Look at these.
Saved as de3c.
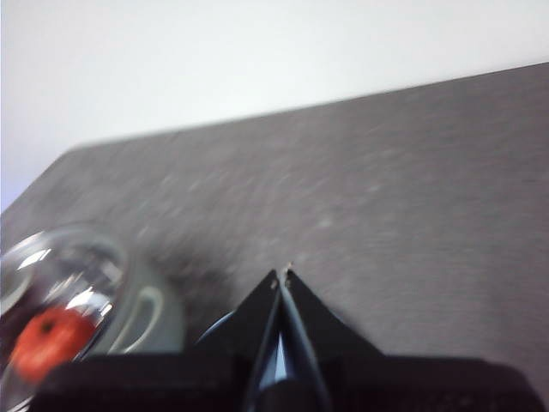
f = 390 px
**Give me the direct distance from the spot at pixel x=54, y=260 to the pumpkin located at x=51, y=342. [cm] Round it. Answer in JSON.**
{"estimate_cm": 11}

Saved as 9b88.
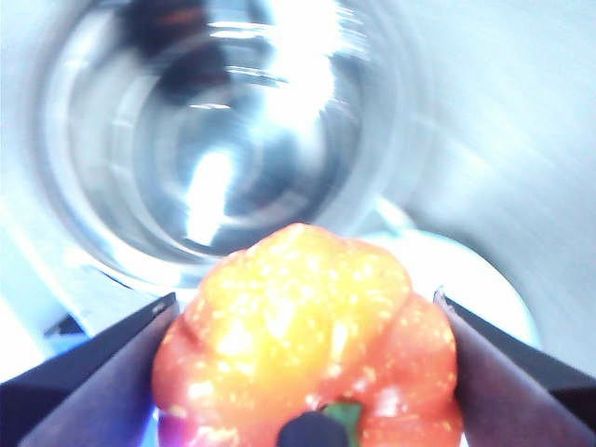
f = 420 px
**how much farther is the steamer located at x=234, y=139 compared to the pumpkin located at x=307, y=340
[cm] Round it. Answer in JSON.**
{"estimate_cm": 28}

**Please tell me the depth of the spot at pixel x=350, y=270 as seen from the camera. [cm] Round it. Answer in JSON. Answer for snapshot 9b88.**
{"estimate_cm": 10}

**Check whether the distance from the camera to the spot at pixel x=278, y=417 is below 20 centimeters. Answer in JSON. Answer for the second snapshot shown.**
{"estimate": true}

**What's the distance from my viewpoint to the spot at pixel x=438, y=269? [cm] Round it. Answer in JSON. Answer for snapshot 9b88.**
{"estimate_cm": 37}

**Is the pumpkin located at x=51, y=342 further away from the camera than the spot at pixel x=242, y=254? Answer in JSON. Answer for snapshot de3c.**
{"estimate": false}

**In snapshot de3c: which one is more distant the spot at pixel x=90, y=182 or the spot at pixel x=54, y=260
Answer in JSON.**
{"estimate": "spot at pixel x=90, y=182"}

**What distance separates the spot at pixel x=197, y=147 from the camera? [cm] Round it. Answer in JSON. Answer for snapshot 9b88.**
{"estimate_cm": 37}

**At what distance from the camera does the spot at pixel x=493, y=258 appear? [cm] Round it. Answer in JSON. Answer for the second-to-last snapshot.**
{"estimate_cm": 41}

